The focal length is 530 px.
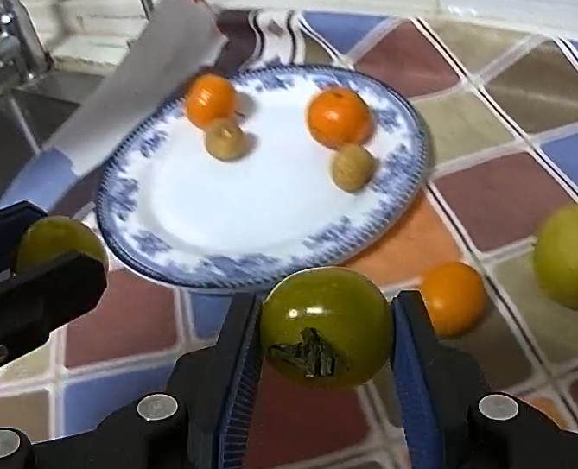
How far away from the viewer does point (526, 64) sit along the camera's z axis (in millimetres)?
331

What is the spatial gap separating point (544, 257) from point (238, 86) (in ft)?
0.917

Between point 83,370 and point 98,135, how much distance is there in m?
0.214

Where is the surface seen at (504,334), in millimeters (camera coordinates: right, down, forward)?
(99, 49, 231)

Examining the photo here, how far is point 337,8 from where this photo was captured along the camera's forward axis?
409mm

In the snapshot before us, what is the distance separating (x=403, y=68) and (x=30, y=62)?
0.469m

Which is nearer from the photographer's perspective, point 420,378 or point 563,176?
point 420,378

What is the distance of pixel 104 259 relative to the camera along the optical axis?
155mm

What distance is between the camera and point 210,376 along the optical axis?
0.093 metres

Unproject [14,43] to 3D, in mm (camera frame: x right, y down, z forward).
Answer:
(-341, -221, 559)

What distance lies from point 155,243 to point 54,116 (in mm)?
297

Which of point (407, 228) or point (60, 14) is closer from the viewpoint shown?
point (407, 228)

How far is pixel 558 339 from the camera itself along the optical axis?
222 millimetres

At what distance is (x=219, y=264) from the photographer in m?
0.286

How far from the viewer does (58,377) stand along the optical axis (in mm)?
264

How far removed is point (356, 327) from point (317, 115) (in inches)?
9.52

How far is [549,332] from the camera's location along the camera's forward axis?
225 mm

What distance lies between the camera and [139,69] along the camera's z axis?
0.415 metres

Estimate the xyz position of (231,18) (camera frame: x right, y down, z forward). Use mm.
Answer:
(-55, -193, 452)

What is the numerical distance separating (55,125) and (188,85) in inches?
6.65

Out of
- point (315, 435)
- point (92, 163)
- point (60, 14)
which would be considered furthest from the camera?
point (60, 14)

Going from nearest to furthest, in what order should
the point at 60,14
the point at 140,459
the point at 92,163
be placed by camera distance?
1. the point at 140,459
2. the point at 92,163
3. the point at 60,14

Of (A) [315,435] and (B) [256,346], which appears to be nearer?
(B) [256,346]
